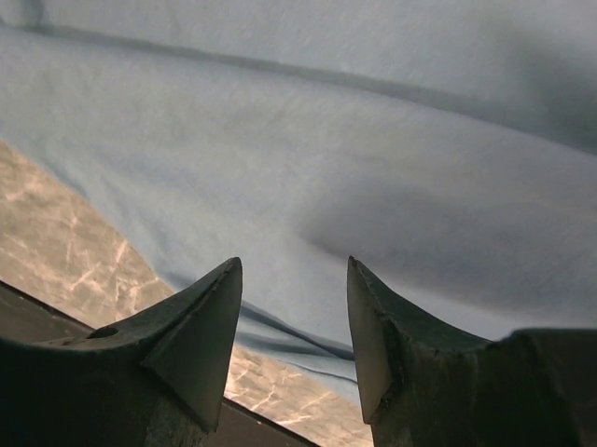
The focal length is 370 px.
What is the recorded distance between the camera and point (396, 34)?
13.2 centimetres

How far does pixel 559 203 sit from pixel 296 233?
113 millimetres

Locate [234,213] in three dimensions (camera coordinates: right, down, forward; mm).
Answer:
(-37, -4, 191)

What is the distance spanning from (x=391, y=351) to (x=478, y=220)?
0.104 meters

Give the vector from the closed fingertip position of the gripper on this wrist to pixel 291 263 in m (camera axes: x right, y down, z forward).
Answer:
(-0.002, 0.003, 0.045)

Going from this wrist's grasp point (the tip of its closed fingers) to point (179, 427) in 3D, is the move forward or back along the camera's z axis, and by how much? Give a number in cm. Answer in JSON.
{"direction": "back", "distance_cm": 7.0}

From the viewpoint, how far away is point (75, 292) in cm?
27.0

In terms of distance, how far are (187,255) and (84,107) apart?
9.6 centimetres

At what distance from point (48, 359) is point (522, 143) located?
0.497 ft

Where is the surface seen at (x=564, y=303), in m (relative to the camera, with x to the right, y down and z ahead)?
(0.112, 0.035, 0.157)

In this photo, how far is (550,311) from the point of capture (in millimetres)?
161

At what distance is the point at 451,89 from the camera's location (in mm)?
135

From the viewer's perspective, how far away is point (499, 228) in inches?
5.98

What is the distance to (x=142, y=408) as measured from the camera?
6.3 cm

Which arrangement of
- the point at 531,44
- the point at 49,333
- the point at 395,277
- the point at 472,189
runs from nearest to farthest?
1. the point at 531,44
2. the point at 472,189
3. the point at 395,277
4. the point at 49,333

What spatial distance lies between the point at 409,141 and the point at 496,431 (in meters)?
0.124

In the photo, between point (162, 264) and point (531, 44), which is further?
point (162, 264)

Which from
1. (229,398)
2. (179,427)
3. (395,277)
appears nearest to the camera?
(179,427)

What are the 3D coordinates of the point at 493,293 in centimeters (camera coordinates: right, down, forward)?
(8.6, 3.3, 16.6)

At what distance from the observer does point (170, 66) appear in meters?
0.165

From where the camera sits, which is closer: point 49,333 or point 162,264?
point 162,264

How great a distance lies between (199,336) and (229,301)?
32 millimetres

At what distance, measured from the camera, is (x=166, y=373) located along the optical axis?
0.071 m

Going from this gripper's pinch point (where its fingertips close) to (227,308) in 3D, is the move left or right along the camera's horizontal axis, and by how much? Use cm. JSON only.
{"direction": "left", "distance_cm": 2.1}

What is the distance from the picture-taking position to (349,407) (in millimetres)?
231

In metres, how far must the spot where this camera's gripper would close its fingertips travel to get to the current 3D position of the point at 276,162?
0.051
